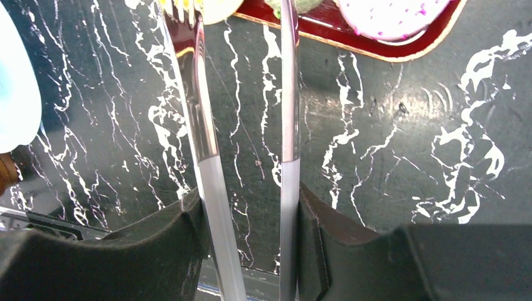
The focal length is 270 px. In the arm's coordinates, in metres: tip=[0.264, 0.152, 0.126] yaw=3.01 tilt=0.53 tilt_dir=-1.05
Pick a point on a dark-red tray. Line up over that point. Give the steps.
Dark-red tray: pixel (324, 26)
Going straight down, the gripper lands at: (299, 119)
Offset right in the image ≈ 0.017 m
Offset up in the image ≈ 0.077 m
Image right, in the arm's axes = (cos(yaw), sin(yaw)) = (cos(3.01), sin(3.01)) = (-0.991, 0.131)
Image up, in the arm's axes = (-sin(yaw), cos(yaw)) = (-0.131, -0.991)
Move = offset right × image right + offset up × image up = 0.017 × (-0.991, 0.131) + 0.077 × (-0.131, -0.991) = (-0.027, -0.074) m
Target = tip + move = (0.264, 0.152) + (-0.027, -0.074) = (0.237, 0.078) m
Distance to move = √((-0.027)² + (-0.074)²) = 0.079 m
Lined up to begin with (within 0.02 m)? 0.079 ≥ 0.02, so no
